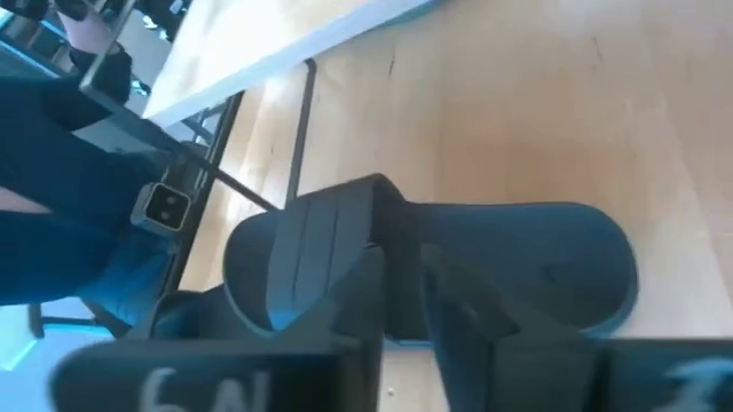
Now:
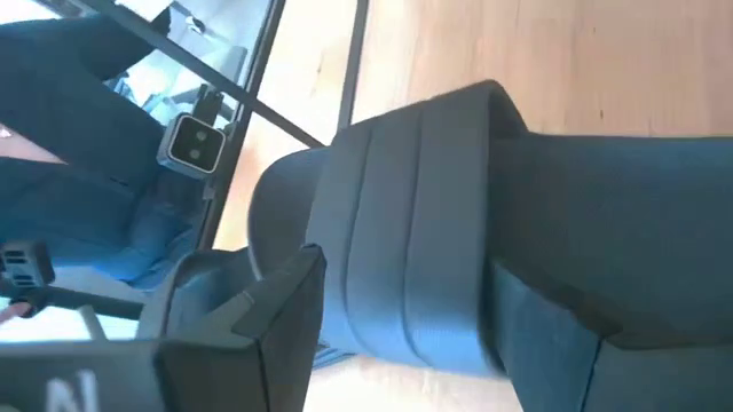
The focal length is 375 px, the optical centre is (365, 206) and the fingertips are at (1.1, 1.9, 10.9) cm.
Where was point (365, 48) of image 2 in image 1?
[308, 136]
